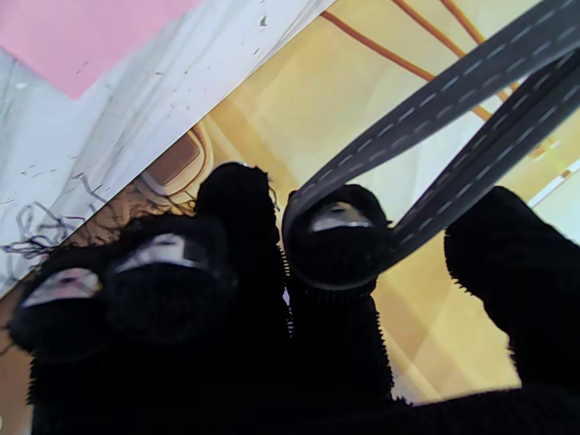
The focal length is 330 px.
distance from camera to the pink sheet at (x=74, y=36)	19.6 centimetres.
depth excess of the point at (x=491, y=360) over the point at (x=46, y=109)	25.3 centimetres.
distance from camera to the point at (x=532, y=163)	48.9 centimetres.
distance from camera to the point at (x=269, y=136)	48.2 centimetres.
